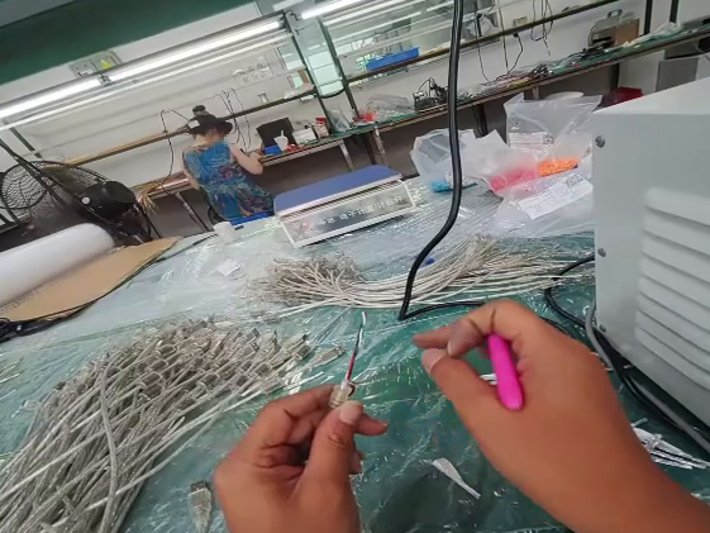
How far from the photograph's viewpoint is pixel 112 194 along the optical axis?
1.473 m

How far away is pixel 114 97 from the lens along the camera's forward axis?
3.210 metres

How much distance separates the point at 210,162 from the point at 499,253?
236.6 centimetres

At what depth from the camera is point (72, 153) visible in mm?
3478

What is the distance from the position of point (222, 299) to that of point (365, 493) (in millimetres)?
562

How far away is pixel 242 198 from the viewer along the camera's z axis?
2699 millimetres

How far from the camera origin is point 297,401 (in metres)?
0.197

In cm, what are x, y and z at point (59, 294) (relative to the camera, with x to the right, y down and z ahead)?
(-73.9, 10.1, 102.4)

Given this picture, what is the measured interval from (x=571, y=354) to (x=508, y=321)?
3.3cm

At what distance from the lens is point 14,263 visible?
110.5 cm

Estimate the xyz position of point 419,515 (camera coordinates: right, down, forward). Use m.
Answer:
(0.043, 0.221, 0.236)

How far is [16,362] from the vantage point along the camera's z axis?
735 millimetres

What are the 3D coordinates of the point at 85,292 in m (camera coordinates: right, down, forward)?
(-0.659, 0.091, 1.002)

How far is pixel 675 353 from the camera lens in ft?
0.791

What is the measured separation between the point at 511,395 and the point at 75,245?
4.517 ft

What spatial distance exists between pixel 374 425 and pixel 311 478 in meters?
0.053

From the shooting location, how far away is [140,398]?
0.427 meters
